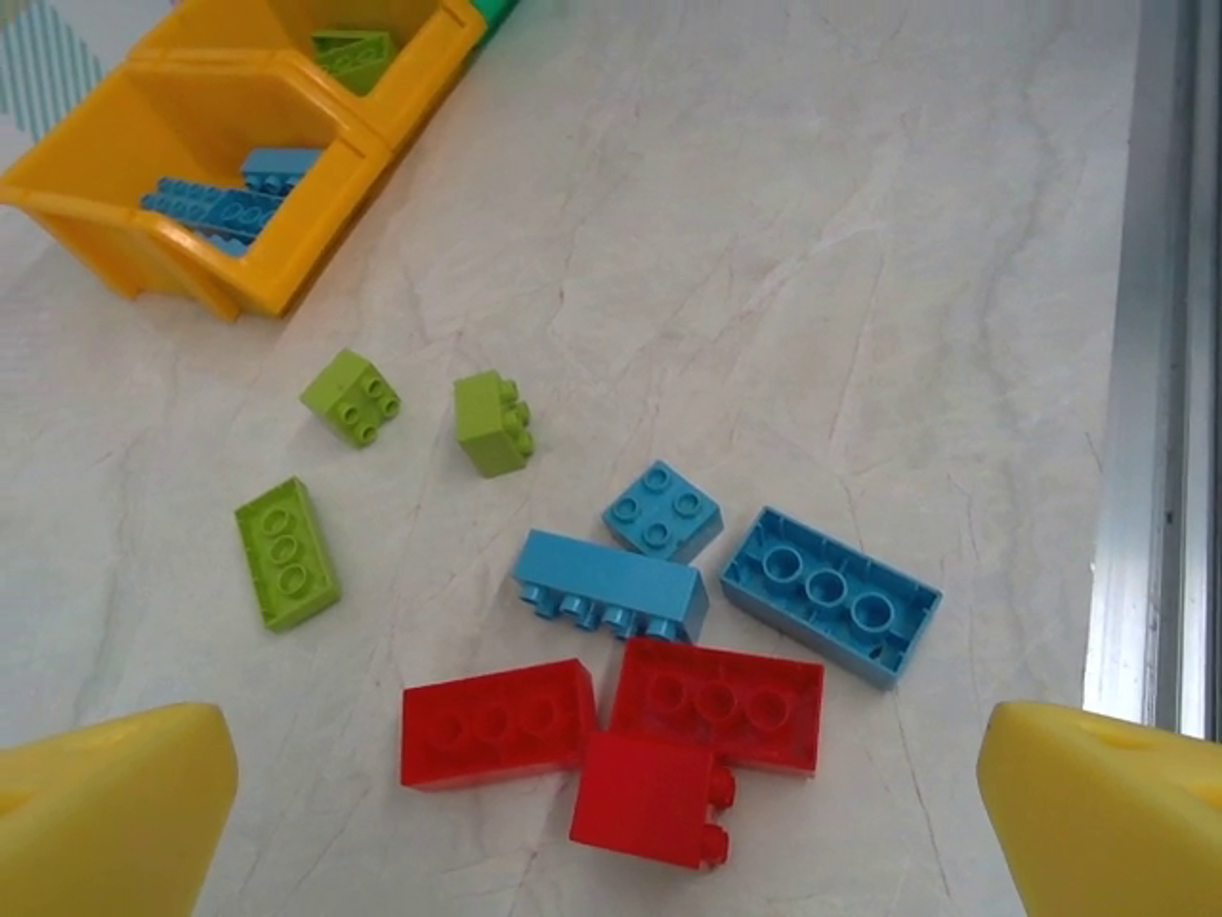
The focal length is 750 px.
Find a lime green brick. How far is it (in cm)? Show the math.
Position in the image: (493, 438)
Edge pixels: (480, 373), (505, 473)
Span in the image = sqrt((505 - 480)^2 + (473 - 373)^2) = 103 px
True span: about 4.3 cm
Depth = focal length * true span / span in the image = 750 * 4.3 / 103 = 31.3 cm
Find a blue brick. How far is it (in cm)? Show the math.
Position in the image: (842, 602)
Edge pixels: (739, 548), (914, 641)
Span in the image = sqrt((914 - 739)^2 + (641 - 548)^2) = 198 px
True span: about 6.3 cm
Depth = focal length * true span / span in the image = 750 * 6.3 / 198 = 23.9 cm
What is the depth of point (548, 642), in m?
0.28
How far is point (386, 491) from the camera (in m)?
0.34
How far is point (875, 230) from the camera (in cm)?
34.5
